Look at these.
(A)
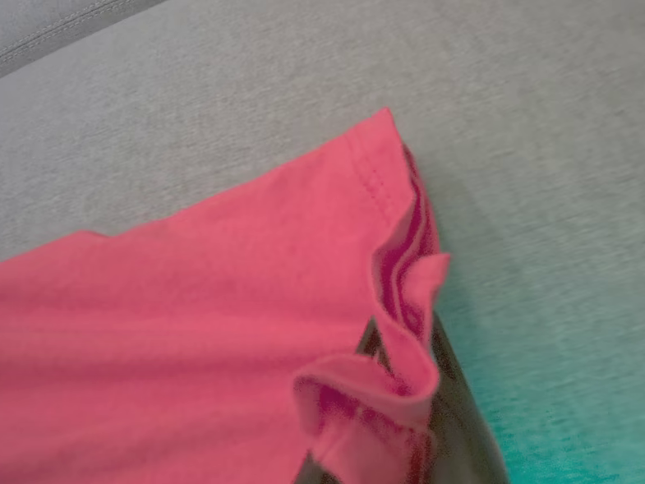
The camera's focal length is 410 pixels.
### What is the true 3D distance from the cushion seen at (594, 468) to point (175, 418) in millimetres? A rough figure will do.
A straight line from the cushion seen at (594, 468) to point (175, 418) would be 107 mm long.

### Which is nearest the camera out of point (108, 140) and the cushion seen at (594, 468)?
Of point (108, 140) and the cushion seen at (594, 468), the one in front from the camera's view is the cushion seen at (594, 468).

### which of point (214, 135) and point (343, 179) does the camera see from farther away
Of point (214, 135) and point (343, 179), the one farther from the camera is point (214, 135).

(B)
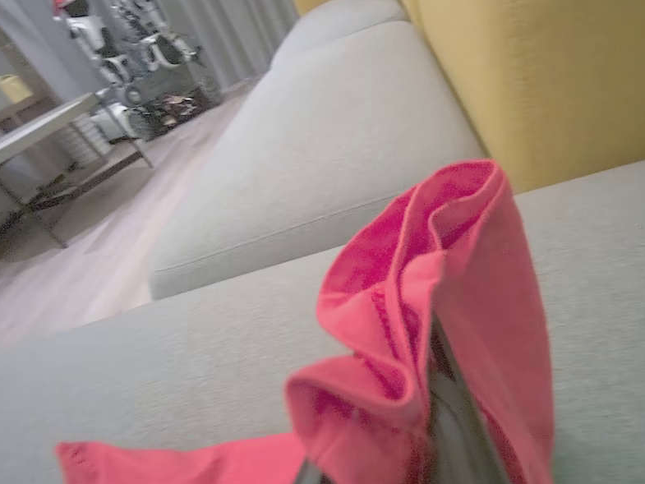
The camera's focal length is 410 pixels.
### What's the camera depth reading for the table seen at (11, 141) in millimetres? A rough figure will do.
The depth of the table seen at (11, 141) is 1935 mm.

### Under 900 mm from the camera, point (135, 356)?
yes

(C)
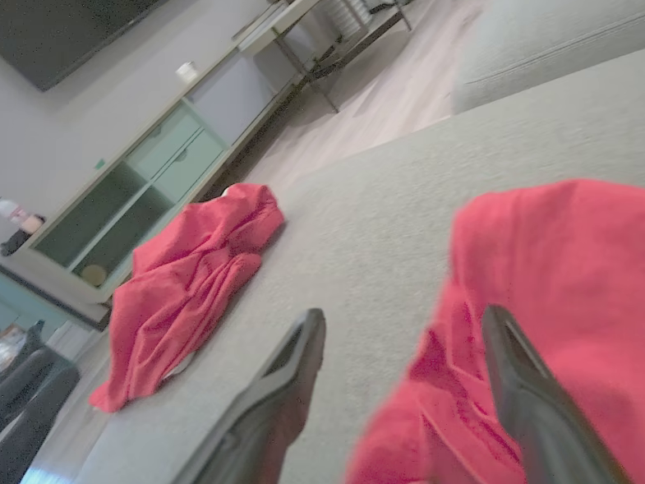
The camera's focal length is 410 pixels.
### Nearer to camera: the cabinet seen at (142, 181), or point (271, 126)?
Looking at the cabinet seen at (142, 181) and point (271, 126), the camera sits closer to the cabinet seen at (142, 181).

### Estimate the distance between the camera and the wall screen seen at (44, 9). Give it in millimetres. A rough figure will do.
The z-distance from the camera to the wall screen seen at (44, 9) is 2170 mm.

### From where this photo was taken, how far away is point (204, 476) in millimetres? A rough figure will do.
Relative to the camera, point (204, 476) sits at a depth of 63 mm.

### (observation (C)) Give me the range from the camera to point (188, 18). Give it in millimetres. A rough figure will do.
The z-distance from the camera to point (188, 18) is 2680 mm.

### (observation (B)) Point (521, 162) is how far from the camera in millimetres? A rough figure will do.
The camera is separated from point (521, 162) by 473 mm.

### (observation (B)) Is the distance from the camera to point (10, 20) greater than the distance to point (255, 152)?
yes

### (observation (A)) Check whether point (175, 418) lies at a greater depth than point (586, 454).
yes

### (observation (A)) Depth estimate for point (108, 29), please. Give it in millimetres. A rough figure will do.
In camera coordinates, point (108, 29) has a depth of 296 mm.

